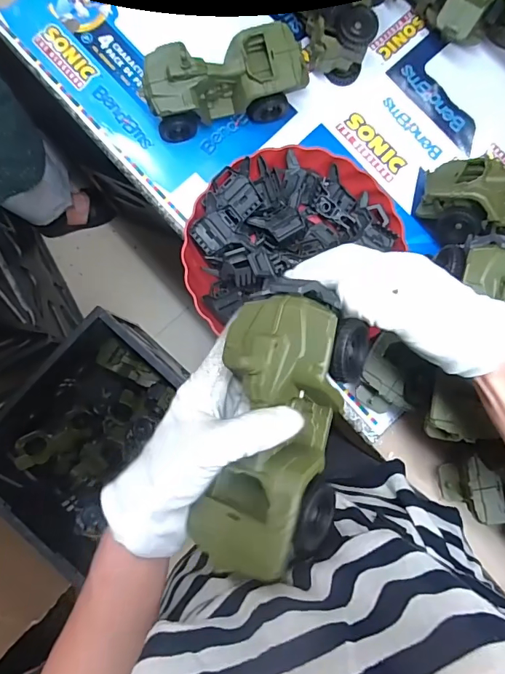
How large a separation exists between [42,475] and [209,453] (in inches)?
37.05

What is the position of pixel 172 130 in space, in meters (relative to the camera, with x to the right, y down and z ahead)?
(-0.096, -0.245, 0.528)

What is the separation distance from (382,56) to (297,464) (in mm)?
535

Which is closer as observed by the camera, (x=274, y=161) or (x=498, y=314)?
(x=498, y=314)

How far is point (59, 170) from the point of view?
1.08 m

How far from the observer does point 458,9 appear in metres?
0.51

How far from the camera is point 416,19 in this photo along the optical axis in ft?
1.85

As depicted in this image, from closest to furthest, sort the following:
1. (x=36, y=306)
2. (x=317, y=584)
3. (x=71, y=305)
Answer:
(x=317, y=584) < (x=36, y=306) < (x=71, y=305)

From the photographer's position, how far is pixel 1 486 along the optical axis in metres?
0.97

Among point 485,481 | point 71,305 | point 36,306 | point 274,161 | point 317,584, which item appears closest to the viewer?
point 317,584

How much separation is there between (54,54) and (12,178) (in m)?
0.42

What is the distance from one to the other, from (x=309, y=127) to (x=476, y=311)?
36.2 centimetres

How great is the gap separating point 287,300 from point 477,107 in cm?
48.1

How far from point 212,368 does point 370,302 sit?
0.12m

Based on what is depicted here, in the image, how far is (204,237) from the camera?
1.620 feet

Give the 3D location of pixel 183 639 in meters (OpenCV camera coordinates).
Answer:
(-0.041, 0.180, 0.264)

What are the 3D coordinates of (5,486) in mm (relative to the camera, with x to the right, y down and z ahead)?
(-542, 328, 974)

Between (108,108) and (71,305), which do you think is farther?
(71,305)

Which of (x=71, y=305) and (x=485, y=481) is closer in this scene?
(x=485, y=481)

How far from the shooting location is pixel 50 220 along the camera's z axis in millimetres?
1150

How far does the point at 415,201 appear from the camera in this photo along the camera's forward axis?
1.822ft

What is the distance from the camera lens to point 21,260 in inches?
39.69

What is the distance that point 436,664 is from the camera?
0.623 feet
